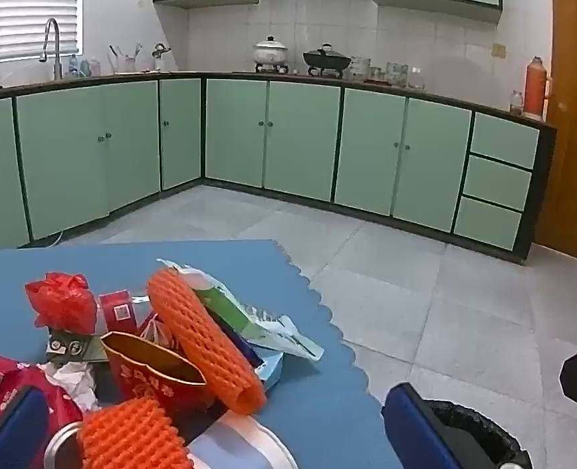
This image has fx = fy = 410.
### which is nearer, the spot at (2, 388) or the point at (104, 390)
the spot at (2, 388)

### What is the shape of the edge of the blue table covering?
The edge of the blue covering is scalloped, with a series of small rounded curves.

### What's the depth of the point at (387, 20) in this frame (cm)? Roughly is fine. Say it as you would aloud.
two hundred forty-three centimetres

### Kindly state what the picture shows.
The picture shows a pile of mixed packaging and orange foam netting on a blue surface in a tiled kitchen with green cabinets.

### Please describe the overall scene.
The scene is a kitchen with light green cabinets running along two walls beneath a dark-edged counter, on which pots, jars and other items stand. In the foreground, a blue surface holds a pile of assorted wrappers, packaging and orange foam netting. The floor is covered with large grey tiles, and parts of a dark gripper are visible at the bottom of the view.

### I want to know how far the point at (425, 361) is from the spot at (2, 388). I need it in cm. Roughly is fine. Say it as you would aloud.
one hundred twenty-two centimetres

